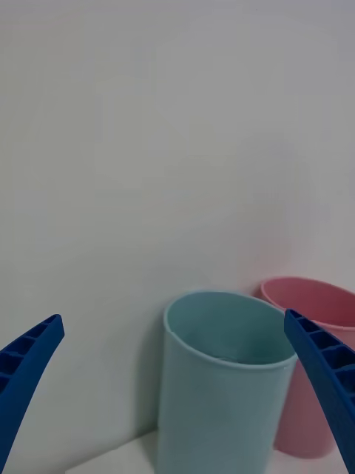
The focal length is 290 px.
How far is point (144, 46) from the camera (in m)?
0.30
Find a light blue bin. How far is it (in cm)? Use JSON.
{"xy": [222, 400], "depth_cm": 28.8}
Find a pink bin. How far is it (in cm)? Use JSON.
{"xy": [306, 296], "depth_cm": 51.3}
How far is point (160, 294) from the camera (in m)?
0.39
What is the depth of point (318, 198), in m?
0.51
